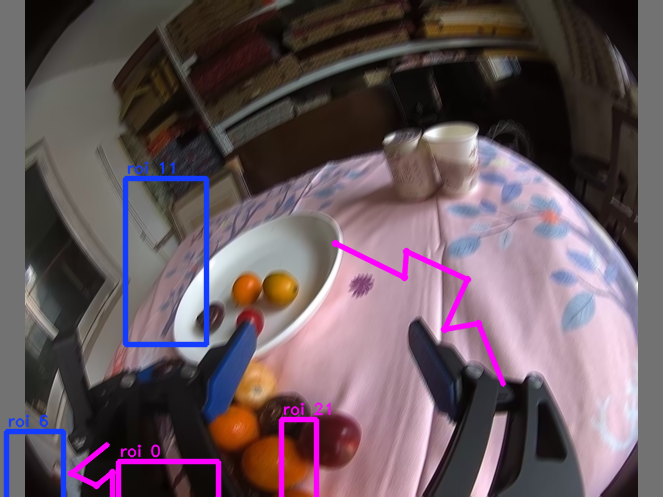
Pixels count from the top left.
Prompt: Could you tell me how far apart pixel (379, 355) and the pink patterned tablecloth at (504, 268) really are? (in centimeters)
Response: 13.3 centimeters

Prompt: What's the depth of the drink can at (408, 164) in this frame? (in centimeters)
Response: 27.2 centimeters

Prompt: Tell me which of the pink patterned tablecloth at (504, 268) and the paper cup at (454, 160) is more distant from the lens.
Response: the paper cup

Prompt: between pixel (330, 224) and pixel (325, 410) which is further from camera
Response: pixel (330, 224)

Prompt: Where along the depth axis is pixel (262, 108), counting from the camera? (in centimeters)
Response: 100.5 centimeters

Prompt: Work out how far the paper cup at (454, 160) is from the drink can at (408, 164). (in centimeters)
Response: 6.1 centimeters

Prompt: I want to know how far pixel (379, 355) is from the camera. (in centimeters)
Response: 17.4 centimeters

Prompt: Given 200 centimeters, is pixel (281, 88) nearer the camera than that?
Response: yes

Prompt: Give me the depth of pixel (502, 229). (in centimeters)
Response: 19.6 centimeters

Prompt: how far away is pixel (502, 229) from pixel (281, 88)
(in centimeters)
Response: 112.0 centimeters

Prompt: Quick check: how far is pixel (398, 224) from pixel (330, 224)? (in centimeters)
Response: 8.5 centimeters

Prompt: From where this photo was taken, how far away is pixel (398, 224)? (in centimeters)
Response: 28.5 centimeters

